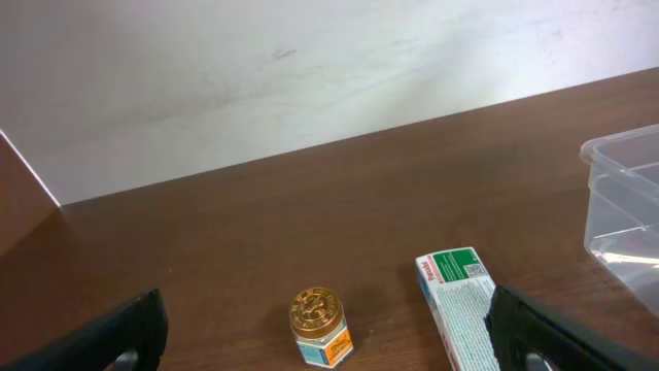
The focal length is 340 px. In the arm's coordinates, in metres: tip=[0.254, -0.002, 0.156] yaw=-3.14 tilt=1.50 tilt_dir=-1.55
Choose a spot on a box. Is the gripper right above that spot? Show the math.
Box: at (456, 282)
Going straight down, the gripper lands: below the picture
Offset right in the picture ≈ 0.071 m
Offset up in the picture ≈ 0.125 m
Picture right, in the arm's axes = (cos(yaw), sin(yaw)) = (cos(-3.14), sin(-3.14)) = (-1.000, -0.002)
Picture up, in the arm's axes = (-sin(yaw), cos(yaw)) = (0.002, -1.000)
Move = offset right × picture right + offset up × picture up = 0.071 × (-1.000, -0.002) + 0.125 × (0.002, -1.000) = (-0.071, -0.125) m
Goal = tip + move = (0.254, -0.002) + (-0.071, -0.125) = (0.183, -0.127) m
Length of the move = √((-0.071)² + (-0.125)²) = 0.144 m
Lined up (within 0.02 m)? 0.144 ≥ 0.02, so no
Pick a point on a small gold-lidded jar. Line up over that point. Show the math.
Small gold-lidded jar: at (319, 326)
Going straight down, the gripper lands: below the picture
Offset right in the picture ≈ -0.034 m
Offset up in the picture ≈ 0.087 m
Picture right, in the arm's axes = (cos(yaw), sin(yaw)) = (cos(-3.14), sin(-3.14)) = (-1.000, -0.002)
Picture up, in the arm's axes = (-sin(yaw), cos(yaw)) = (0.002, -1.000)
Move = offset right × picture right + offset up × picture up = -0.034 × (-1.000, -0.002) + 0.087 × (0.002, -1.000) = (0.034, -0.087) m
Goal = tip + move = (0.254, -0.002) + (0.034, -0.087) = (0.288, -0.089) m
Length of the move = √(0.034² + (-0.087)²) = 0.093 m
Lined up before moving (within 0.02 m)? 0.093 ≥ 0.02, so no
